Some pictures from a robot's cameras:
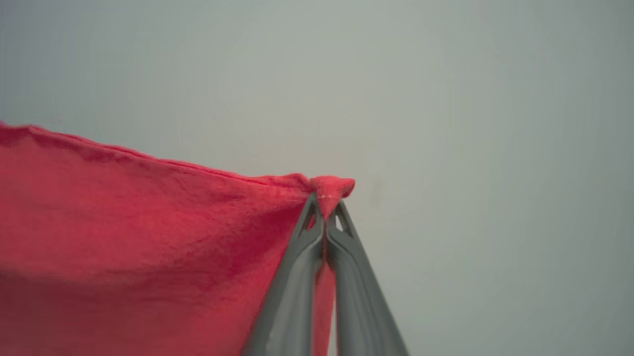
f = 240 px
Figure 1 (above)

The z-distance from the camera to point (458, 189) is 0.377 meters.
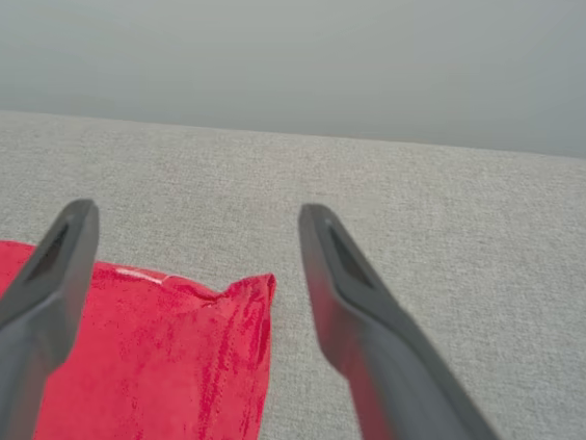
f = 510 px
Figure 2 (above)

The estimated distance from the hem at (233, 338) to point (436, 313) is 0.108 meters.
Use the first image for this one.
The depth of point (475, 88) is 0.368 meters.
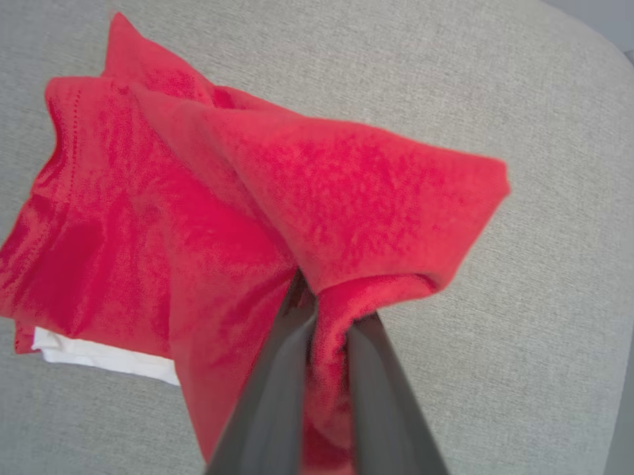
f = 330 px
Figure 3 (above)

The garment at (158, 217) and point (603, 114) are 0.350 meters apart.
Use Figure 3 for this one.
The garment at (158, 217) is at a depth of 0.167 meters.
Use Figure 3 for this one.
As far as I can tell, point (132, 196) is 0.176 meters from the camera.
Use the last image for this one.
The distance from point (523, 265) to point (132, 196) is 0.260 meters.
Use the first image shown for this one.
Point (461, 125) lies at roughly 0.372 meters from the camera.
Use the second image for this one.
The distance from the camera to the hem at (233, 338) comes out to 0.253 meters.
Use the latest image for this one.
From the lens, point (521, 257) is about 0.234 meters away.
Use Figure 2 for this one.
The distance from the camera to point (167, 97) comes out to 0.621 meters.
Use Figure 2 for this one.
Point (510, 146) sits 0.618 meters from the camera.
